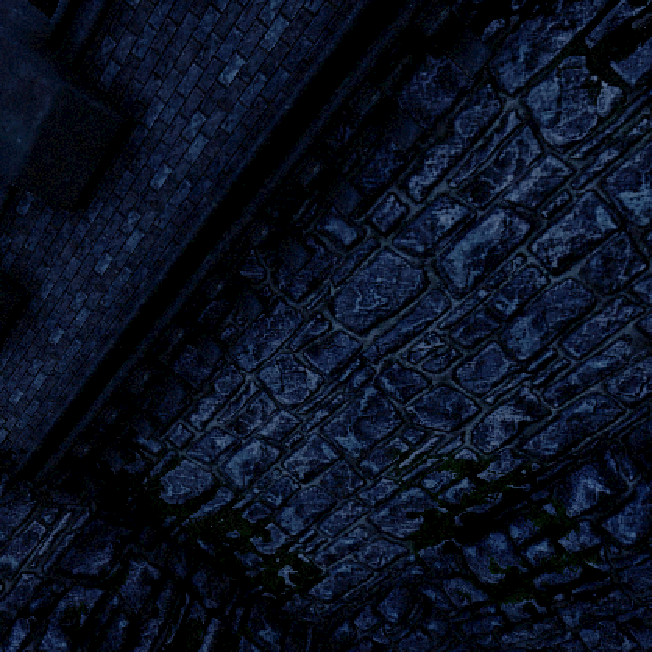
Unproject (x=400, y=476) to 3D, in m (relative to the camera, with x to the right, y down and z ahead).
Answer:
(1.13, 2.25, 7.99)

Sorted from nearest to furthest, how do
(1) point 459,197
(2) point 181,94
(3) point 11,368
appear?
(2) point 181,94 < (1) point 459,197 < (3) point 11,368

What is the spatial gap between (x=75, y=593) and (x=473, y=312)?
7.36 m

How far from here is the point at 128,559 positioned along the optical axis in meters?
8.97

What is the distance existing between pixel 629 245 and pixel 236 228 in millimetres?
4569

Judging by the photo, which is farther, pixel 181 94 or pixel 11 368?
pixel 11 368

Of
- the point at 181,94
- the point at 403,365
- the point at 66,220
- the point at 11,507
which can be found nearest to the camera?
the point at 181,94

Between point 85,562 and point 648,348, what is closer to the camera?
point 648,348

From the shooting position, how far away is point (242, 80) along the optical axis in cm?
496

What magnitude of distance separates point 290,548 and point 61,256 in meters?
6.19

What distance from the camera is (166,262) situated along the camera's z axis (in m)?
6.16

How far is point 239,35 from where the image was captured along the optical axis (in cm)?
475

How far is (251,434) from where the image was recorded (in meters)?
8.05

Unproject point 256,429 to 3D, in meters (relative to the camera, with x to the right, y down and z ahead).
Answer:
(-1.09, 1.56, 7.99)

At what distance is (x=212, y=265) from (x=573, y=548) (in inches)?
246

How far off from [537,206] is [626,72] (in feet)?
5.13

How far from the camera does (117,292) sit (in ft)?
21.4

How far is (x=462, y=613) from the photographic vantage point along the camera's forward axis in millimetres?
8736

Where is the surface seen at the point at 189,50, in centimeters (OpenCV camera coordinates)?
(-143, -289, 489)

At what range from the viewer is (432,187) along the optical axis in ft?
18.8

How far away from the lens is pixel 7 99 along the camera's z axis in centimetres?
492

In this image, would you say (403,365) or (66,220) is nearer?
(66,220)

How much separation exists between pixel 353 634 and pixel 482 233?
778 cm
